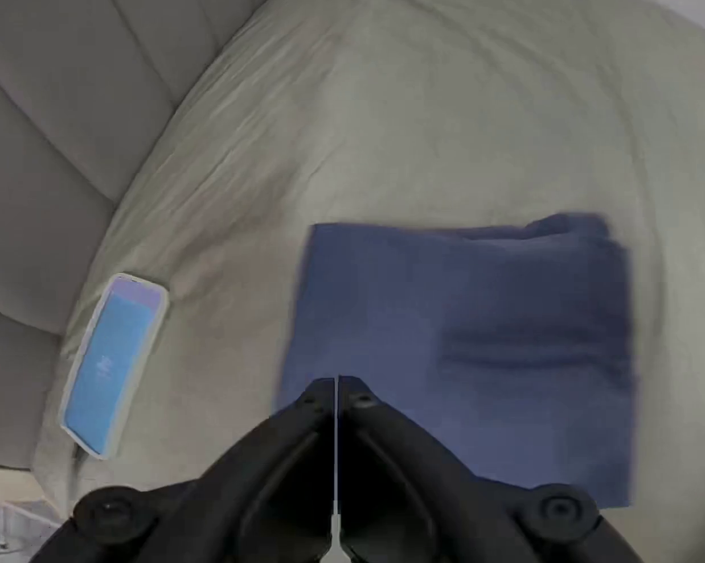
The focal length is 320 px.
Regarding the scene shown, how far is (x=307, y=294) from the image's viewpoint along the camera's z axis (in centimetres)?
21.9

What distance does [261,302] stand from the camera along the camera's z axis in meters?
0.22

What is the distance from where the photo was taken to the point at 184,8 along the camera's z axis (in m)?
0.30

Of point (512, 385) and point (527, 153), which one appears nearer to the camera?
point (512, 385)

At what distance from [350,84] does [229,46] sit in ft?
0.82

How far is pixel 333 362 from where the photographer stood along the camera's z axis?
7.88 inches

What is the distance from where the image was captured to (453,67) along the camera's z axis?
295 millimetres

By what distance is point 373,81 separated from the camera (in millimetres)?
298

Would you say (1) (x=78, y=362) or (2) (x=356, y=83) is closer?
(1) (x=78, y=362)

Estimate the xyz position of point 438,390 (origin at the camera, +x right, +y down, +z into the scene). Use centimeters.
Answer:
(5.3, 6.8, 19.1)

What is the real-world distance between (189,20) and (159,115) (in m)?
0.16

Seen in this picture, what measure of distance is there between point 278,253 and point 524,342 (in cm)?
18.2

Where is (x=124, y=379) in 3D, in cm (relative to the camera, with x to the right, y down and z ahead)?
(-17.9, 8.3, 21.1)

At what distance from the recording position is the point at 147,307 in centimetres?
22.9

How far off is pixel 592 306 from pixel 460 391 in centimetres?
10.9

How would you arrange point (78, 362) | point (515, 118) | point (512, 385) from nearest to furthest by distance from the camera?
point (512, 385), point (78, 362), point (515, 118)

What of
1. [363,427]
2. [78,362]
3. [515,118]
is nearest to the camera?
[363,427]

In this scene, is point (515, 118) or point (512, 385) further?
point (515, 118)

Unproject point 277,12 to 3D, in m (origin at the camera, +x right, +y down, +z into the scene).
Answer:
(-0.123, -0.453, 0.409)

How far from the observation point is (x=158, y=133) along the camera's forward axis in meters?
0.33

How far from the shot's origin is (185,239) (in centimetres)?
25.1

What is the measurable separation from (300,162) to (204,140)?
126 mm

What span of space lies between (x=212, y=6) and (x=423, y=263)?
512mm
